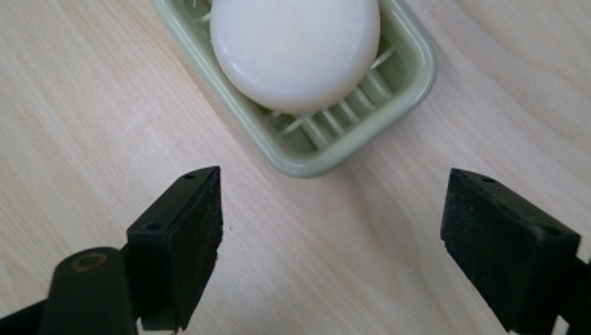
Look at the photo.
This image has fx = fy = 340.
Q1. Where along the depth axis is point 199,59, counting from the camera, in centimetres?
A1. Estimated at 14.7 centimetres.

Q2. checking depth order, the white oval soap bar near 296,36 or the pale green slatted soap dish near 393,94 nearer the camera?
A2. The closer one is the white oval soap bar.

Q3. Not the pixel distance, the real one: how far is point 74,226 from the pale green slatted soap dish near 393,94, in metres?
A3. 0.188 metres

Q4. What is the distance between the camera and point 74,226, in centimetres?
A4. About 19.2 centimetres.

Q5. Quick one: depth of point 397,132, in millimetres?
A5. Depth: 170 millimetres.

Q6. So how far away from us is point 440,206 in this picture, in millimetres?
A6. I'd estimate 169 millimetres.

